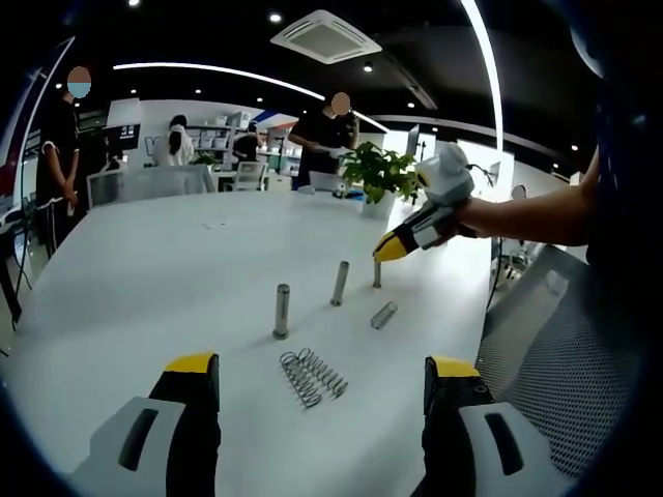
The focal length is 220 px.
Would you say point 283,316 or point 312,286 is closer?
point 283,316

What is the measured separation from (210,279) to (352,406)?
9.98 inches

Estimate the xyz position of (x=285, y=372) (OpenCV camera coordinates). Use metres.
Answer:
(-0.038, 0.101, 0.173)

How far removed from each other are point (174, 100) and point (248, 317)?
5.591 metres

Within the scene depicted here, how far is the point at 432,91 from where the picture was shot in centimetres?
302.5

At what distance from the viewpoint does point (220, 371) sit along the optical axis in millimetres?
156

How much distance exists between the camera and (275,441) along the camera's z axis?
0.357 ft

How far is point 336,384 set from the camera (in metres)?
0.168

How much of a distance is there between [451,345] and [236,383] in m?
0.243

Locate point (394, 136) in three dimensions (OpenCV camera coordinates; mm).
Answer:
(1831, -3381, 5228)

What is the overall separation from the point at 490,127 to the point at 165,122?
7.135 m

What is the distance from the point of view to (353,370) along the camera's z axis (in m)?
0.186

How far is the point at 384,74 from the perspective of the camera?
2.893 metres

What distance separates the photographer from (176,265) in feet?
0.984

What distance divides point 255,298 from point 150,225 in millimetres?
456

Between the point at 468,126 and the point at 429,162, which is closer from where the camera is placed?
the point at 429,162

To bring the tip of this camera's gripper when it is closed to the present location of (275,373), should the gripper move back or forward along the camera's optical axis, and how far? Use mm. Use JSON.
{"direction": "forward", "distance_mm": 54}

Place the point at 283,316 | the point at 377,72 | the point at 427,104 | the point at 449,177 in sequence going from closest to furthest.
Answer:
the point at 283,316 → the point at 449,177 → the point at 377,72 → the point at 427,104

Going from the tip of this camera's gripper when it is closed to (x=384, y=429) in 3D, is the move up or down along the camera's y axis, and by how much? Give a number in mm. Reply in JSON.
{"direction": "down", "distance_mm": 75}

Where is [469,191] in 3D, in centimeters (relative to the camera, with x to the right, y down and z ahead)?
(19.3, -9.1, 24.4)

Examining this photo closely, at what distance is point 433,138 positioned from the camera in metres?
4.539

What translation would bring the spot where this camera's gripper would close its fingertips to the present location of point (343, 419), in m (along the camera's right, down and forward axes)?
(0.008, 0.066, 0.019)

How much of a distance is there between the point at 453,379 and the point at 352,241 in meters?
0.493

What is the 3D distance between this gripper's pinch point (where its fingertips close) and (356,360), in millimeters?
96

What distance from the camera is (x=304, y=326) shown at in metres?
0.236

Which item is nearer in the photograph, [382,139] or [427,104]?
[427,104]

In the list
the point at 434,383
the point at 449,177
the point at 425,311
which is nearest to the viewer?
the point at 434,383
